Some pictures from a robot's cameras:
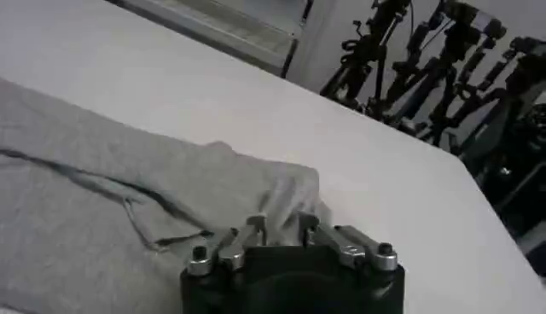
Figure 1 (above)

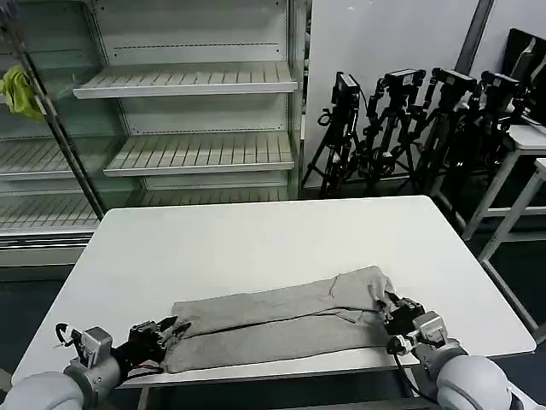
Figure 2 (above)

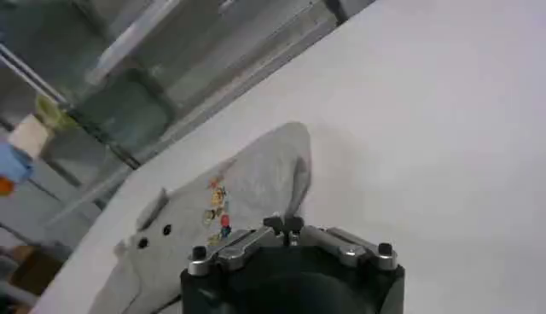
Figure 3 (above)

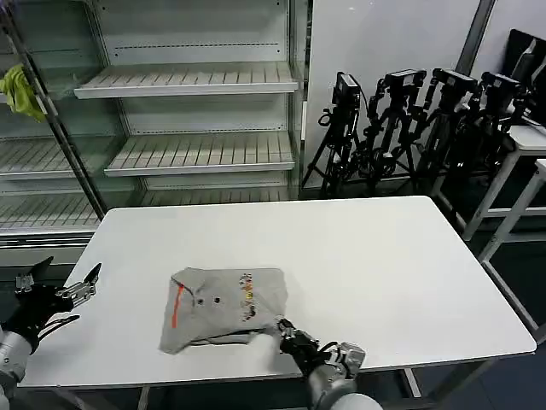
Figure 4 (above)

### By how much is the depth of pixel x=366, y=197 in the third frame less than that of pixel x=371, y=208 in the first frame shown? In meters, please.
0.126

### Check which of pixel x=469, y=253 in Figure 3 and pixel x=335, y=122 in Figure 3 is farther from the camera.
pixel x=335, y=122 in Figure 3

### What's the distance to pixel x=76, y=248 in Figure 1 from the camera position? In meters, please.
0.197

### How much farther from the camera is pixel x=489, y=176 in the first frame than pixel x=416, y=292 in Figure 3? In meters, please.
0.900

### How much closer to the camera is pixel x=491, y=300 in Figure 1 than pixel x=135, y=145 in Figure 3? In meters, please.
0.806

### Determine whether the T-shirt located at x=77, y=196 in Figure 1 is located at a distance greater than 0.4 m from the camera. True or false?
False

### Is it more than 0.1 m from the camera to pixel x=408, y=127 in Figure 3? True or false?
True

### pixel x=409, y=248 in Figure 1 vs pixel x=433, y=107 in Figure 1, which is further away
pixel x=433, y=107 in Figure 1

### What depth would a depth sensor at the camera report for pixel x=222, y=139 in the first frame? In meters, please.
0.352

